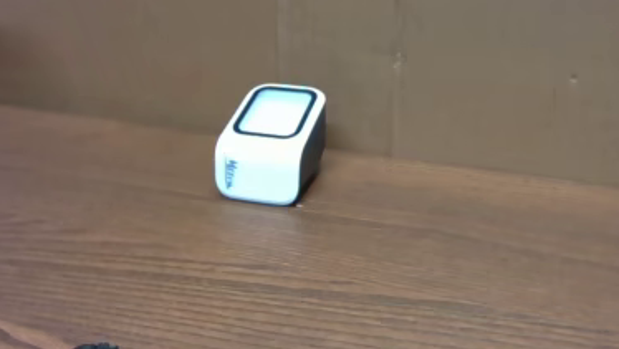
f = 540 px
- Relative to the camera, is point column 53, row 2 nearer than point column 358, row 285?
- no
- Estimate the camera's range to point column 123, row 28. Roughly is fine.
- 74 centimeters
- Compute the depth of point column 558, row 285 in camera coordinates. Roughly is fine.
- 40 centimeters
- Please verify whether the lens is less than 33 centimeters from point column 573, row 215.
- no
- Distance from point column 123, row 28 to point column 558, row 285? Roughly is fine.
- 61 centimeters
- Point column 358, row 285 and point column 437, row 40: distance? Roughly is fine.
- 30 centimeters
